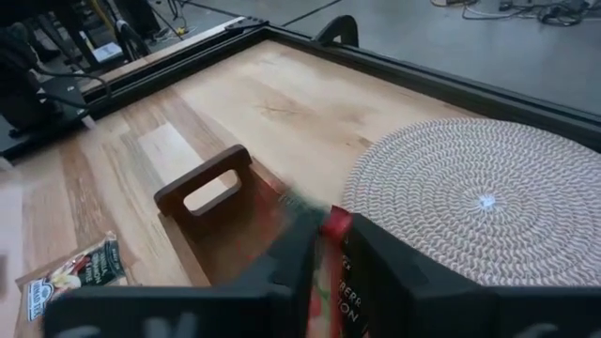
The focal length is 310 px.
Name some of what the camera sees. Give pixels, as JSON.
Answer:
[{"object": "red tea sachet", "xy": [334, 225]}]

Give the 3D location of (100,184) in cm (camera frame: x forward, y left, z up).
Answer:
(32.1, 21.3, -1.4)

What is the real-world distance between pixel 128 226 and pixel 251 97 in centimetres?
21.4

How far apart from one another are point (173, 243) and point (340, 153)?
16.5 centimetres

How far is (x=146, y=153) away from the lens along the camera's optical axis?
349 mm

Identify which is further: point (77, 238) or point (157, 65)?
point (157, 65)

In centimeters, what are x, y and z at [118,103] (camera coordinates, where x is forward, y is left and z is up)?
(44.2, 26.6, 9.9)

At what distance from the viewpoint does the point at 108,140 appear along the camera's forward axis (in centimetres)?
38.5

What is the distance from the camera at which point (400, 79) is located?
34.7 centimetres

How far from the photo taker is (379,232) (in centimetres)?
8.8

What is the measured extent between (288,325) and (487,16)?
10.729ft

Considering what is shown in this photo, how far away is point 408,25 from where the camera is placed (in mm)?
2731

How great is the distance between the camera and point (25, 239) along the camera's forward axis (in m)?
0.28

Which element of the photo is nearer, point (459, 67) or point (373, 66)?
point (373, 66)

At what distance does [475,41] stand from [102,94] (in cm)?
261.6

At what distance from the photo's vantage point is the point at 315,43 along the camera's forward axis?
436 mm

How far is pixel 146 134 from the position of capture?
378mm

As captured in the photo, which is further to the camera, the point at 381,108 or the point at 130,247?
the point at 381,108
